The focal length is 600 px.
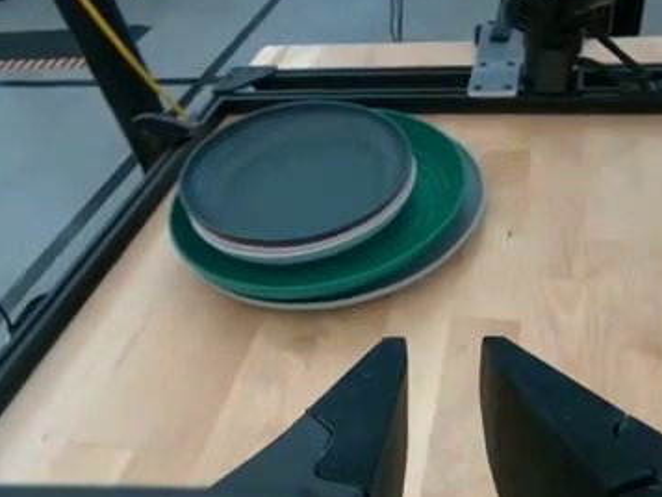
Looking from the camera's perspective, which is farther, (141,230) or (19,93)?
(19,93)

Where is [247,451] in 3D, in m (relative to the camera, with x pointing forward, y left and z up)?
(0.389, 0.053, -0.131)

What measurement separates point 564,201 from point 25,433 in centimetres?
46.1

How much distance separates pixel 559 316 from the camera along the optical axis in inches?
16.61

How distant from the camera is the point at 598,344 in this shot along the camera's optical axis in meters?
0.397

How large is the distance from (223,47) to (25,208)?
147.9 cm

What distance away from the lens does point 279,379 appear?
1.405 feet

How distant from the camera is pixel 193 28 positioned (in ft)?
12.220

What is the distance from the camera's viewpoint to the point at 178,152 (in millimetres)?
657

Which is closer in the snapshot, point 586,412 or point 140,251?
point 586,412

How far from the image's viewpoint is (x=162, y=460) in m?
0.396

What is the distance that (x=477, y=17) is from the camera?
3.202m

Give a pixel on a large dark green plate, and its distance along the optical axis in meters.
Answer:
[427,234], 0.467 meters

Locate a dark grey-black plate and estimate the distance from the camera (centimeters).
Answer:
[297, 175], 53.3 centimeters

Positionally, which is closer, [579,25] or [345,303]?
[345,303]

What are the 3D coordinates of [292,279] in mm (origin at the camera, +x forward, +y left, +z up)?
(453, 28, -23)

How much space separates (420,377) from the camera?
40.6 centimetres

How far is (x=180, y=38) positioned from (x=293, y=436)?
3.890 meters

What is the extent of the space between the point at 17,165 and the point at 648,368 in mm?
2883
